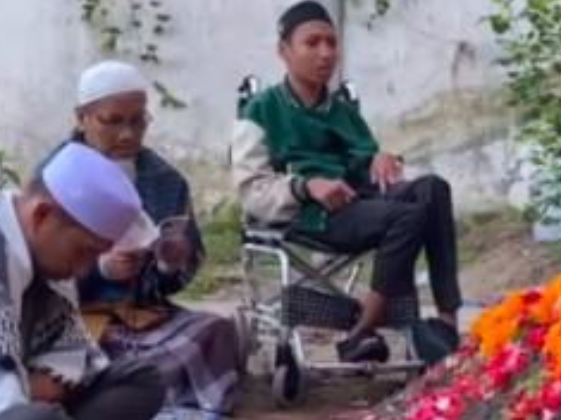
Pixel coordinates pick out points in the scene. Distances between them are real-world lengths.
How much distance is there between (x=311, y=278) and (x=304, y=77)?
77 cm

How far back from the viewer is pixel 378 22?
41.7 feet

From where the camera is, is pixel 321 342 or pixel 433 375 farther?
pixel 321 342

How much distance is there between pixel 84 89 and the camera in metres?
6.85

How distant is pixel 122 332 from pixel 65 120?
22.0 feet

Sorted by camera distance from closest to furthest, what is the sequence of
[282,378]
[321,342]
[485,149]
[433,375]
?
[433,375] < [282,378] < [321,342] < [485,149]

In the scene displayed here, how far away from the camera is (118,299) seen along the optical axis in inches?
265

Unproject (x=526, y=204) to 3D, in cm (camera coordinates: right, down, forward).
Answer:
(160, -4, 1236)

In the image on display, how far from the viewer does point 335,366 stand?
7.08 m

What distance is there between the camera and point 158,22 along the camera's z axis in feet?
42.4

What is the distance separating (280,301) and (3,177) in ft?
19.9

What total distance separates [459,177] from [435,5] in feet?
3.81

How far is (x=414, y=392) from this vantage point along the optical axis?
5.79m

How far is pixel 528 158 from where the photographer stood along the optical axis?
38.9ft

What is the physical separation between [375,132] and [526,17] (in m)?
1.58

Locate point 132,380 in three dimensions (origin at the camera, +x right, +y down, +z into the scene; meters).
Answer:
(-0.43, 0.50, 5.53)

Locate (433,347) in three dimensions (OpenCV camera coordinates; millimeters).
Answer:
(560, 503, 6993)

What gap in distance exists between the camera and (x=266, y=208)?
7.08m

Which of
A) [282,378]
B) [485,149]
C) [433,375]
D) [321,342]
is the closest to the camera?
[433,375]

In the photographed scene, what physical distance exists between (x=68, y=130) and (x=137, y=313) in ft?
21.4

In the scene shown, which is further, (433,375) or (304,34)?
(304,34)

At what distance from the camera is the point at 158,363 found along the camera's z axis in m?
6.35
